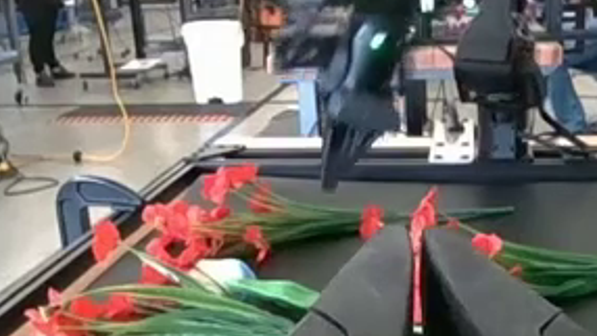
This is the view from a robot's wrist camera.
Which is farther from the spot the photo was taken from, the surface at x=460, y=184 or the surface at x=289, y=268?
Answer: The surface at x=460, y=184
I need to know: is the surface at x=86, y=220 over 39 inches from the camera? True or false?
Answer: False
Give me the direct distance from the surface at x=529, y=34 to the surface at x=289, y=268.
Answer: 14.7 inches
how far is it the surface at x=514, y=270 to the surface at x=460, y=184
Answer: 9.7 inches
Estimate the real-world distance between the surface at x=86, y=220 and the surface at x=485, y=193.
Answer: 16.9 inches
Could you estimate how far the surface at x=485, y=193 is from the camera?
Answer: 28.0 inches
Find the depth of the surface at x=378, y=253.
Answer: 3.6 inches
